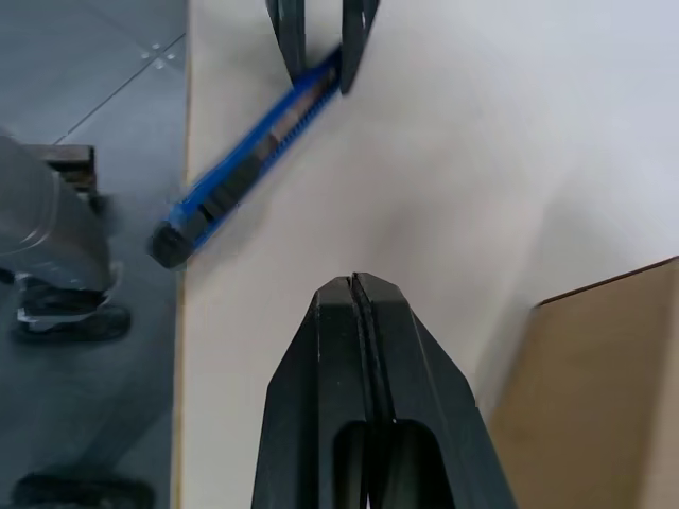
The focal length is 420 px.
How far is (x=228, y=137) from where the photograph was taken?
15.0cm

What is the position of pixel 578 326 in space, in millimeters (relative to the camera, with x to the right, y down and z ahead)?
(79, 23, 133)

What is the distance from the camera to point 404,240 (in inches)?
6.07

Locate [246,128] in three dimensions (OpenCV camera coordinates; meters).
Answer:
(-0.031, -0.045, 0.153)

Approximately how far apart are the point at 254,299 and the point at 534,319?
10.4cm

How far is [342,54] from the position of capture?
166 millimetres

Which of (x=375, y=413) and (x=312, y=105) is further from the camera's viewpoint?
(x=312, y=105)

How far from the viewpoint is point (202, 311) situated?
12.7 centimetres

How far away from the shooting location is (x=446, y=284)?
0.500ft

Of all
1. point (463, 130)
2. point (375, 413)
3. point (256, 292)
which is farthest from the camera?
point (463, 130)

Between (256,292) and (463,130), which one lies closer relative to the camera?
(256,292)

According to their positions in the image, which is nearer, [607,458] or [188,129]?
[607,458]

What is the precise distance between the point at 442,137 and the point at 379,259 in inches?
2.60

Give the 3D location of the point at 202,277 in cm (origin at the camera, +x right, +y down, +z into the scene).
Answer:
(-4.0, 0.8, 13.0)

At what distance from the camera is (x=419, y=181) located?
0.542 feet

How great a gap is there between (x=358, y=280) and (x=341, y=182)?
7.4cm

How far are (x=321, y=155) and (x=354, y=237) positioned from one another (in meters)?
0.034

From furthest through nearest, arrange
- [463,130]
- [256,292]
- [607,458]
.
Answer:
[463,130] → [256,292] → [607,458]

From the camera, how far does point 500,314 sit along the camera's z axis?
0.155 metres

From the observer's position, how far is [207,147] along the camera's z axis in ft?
0.479

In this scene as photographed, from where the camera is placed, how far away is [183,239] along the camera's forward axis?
0.125 m

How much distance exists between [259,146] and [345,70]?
0.172ft
